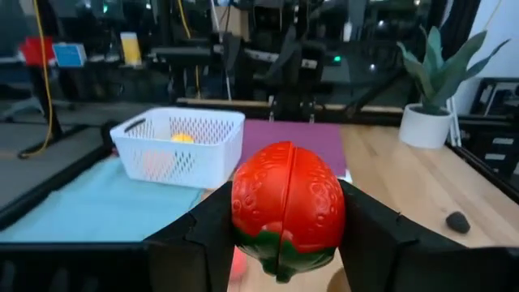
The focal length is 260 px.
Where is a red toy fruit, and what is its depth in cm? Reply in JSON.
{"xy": [289, 202], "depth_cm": 7.9}
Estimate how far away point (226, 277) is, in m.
0.086
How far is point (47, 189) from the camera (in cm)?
39.0
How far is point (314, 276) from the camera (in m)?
0.275
